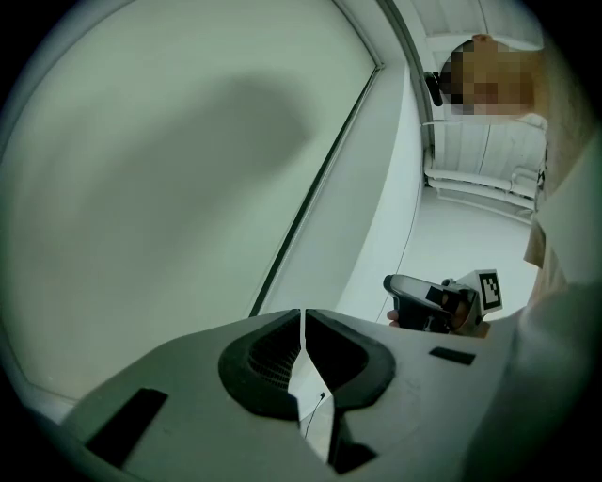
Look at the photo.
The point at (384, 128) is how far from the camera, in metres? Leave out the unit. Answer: 0.370
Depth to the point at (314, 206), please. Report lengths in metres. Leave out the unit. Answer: 0.444
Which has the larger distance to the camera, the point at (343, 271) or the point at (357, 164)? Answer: point at (357, 164)
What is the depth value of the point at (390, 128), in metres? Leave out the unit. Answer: 0.353
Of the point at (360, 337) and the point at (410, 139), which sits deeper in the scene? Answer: point at (410, 139)
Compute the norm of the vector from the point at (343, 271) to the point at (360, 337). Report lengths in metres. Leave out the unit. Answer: 0.259
